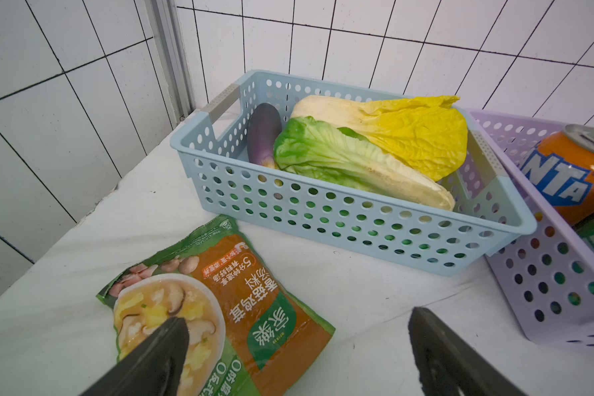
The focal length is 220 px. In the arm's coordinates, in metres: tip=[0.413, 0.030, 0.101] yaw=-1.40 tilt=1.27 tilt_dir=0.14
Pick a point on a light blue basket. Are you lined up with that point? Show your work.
Light blue basket: at (426, 238)
Going straight down, the gripper lands at: (275, 365)
Error right in the image ≈ 0.119 m
Error up in the image ≈ 0.078 m
Image right, in the arm's axes = (cos(yaw), sin(yaw)) = (cos(-1.40), sin(-1.40)) = (0.170, -0.985)
Image up, in the arm's axes = (-sin(yaw), cos(yaw)) = (0.985, 0.170)
Move = error right × image right + error up × image up = 0.119 × (0.170, -0.985) + 0.078 × (0.985, 0.170) = (0.097, -0.104) m
Target = tip + move = (0.413, 0.030) + (0.097, -0.104) = (0.510, -0.074) m
Length of the move = √(0.097² + (-0.104)²) = 0.142 m
Lined up (within 0.02 m)? 0.142 ≥ 0.02, so no
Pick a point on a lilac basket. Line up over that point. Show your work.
Lilac basket: at (544, 273)
Going straight down, the gripper lands at: (275, 365)
Error right in the image ≈ 0.208 m
Error up in the image ≈ 0.054 m
Image right, in the arm's axes = (cos(yaw), sin(yaw)) = (cos(-1.40), sin(-1.40)) = (0.170, -0.985)
Image up, in the arm's axes = (-sin(yaw), cos(yaw)) = (0.985, 0.170)
Move = error right × image right + error up × image up = 0.208 × (0.170, -0.985) + 0.054 × (0.985, 0.170) = (0.089, -0.196) m
Target = tip + move = (0.413, 0.030) + (0.089, -0.196) = (0.502, -0.166) m
Length of the move = √(0.089² + (-0.196)²) = 0.215 m
Lined up to begin with (within 0.02 m)? 0.215 ≥ 0.02, so no
